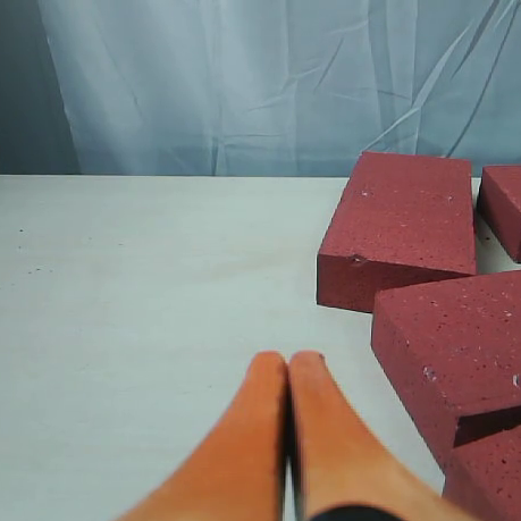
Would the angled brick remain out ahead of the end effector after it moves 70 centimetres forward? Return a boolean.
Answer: False
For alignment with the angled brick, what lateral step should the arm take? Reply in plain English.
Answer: I need to move sideways to line up with the angled brick, and the move is 10.5 centimetres to the right.
